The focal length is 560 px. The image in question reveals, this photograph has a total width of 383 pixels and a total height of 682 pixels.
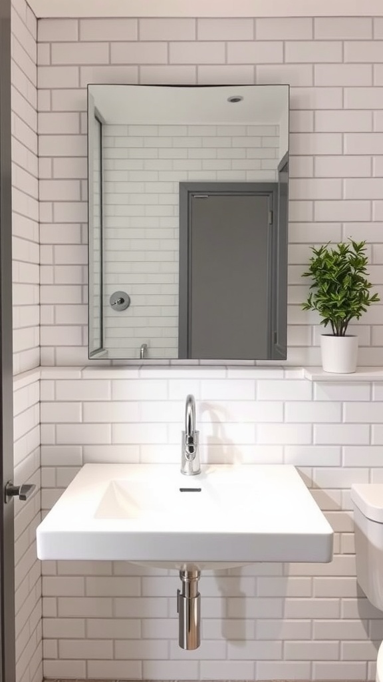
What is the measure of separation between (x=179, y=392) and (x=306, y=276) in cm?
56

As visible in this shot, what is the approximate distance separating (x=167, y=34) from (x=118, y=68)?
0.19 metres

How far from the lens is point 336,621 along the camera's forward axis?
1.84 meters

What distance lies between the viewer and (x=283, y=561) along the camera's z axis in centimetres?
132

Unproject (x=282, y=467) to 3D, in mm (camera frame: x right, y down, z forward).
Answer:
(288, 400, 1787)

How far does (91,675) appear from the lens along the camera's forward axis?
6.11ft

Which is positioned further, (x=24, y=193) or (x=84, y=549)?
(x=24, y=193)

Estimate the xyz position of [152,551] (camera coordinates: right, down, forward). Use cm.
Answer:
(-9, 49, 132)

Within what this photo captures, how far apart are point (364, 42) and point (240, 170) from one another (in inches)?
22.1

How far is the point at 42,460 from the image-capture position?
6.01ft

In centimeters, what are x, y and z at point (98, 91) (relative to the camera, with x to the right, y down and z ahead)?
(-29, -78, 177)

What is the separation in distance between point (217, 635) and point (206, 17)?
1.99 metres

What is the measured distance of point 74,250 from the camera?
1831 millimetres

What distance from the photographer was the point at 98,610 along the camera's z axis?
1.85m

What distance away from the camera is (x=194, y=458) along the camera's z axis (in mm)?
1705

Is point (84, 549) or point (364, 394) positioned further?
point (364, 394)

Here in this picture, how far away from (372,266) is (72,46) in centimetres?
119

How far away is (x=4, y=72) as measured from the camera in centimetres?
134

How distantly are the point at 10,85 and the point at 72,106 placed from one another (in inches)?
16.7

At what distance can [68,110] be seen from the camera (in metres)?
1.80
